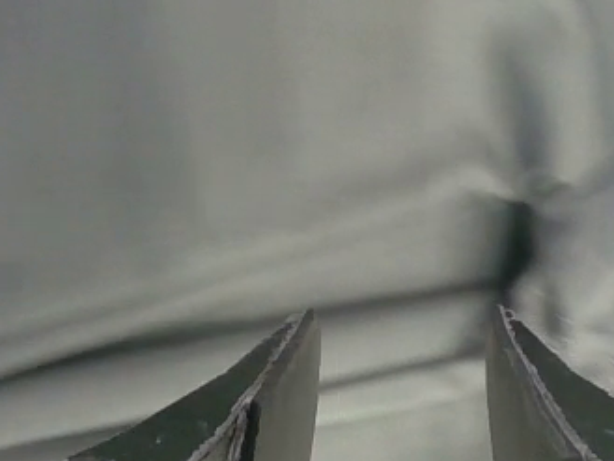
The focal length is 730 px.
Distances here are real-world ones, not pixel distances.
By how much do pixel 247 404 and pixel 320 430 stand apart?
13.6cm

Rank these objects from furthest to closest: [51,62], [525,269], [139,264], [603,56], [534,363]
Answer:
[525,269]
[603,56]
[139,264]
[51,62]
[534,363]

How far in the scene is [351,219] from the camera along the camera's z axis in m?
0.195

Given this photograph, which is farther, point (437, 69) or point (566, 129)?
point (566, 129)

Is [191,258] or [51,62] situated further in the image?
[191,258]

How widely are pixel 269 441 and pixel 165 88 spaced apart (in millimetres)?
93

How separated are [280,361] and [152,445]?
0.109 ft

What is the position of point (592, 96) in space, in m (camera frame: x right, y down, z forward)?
(0.088, -0.042, 0.217)

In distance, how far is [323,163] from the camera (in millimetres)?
187

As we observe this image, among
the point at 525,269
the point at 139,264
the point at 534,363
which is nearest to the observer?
the point at 534,363

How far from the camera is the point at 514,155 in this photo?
0.682 feet

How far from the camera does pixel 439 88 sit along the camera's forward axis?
0.193 metres

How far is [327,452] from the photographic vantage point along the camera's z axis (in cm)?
23.2

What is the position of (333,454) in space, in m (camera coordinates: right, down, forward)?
(0.009, 0.071, 0.233)

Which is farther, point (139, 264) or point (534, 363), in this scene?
point (139, 264)

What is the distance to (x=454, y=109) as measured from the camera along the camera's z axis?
19.7 cm

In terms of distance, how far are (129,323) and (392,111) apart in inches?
3.30

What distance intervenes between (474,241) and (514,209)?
0.016 metres

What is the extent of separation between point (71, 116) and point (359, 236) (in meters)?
0.078

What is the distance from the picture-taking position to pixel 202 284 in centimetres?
18.5

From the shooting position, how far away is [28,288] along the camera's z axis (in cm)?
16.9

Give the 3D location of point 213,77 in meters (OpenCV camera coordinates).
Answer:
(-0.020, -0.034, 0.168)

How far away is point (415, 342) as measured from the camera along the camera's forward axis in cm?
22.0
